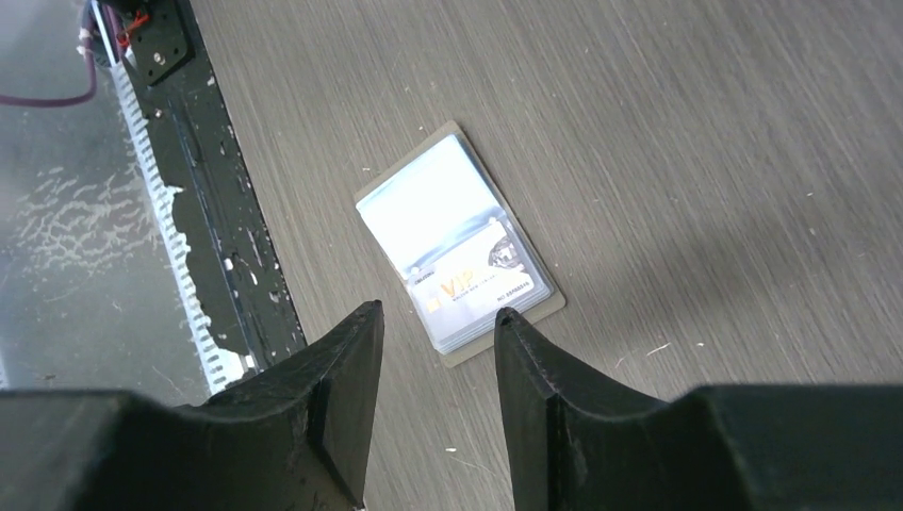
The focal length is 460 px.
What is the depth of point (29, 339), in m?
0.561
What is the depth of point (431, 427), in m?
0.361
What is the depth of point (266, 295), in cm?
42.3
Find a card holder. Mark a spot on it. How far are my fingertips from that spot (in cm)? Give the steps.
Where the fingertips would meet: at (436, 317), depth: about 14.9 cm
Card holder: at (433, 210), depth: about 34.0 cm
Forward = object depth - fingertip depth = 34.0 - 14.9 = 19.1 cm
Right of the fingertips: about -0.6 cm
Down from the fingertips: about -5.6 cm
Straight-line distance = sqrt(forward^2 + right^2 + down^2) = sqrt(19.1^2 + (-0.6)^2 + (-5.6)^2) = 19.9 cm
